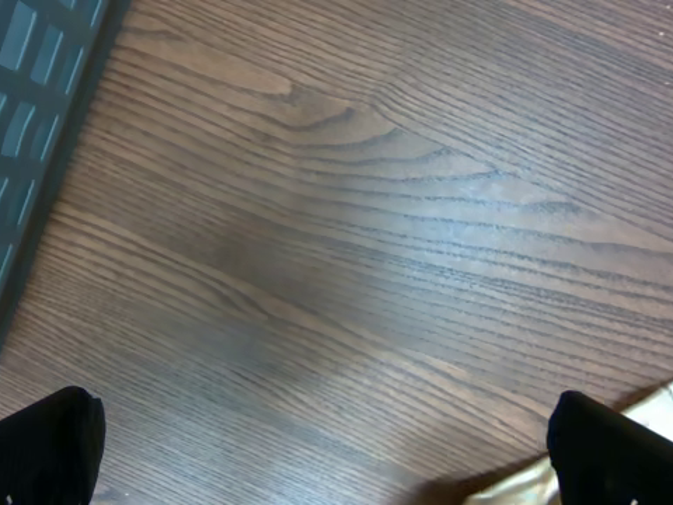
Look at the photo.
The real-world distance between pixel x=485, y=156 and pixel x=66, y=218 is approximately 26.1 cm.
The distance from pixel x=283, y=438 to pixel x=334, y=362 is 5.9 cm.
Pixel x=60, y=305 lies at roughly 28.1 cm from the camera.
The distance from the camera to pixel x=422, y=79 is 27.2 cm.
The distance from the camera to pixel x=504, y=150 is 27.5 cm.
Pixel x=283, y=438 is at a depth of 28.7 cm.
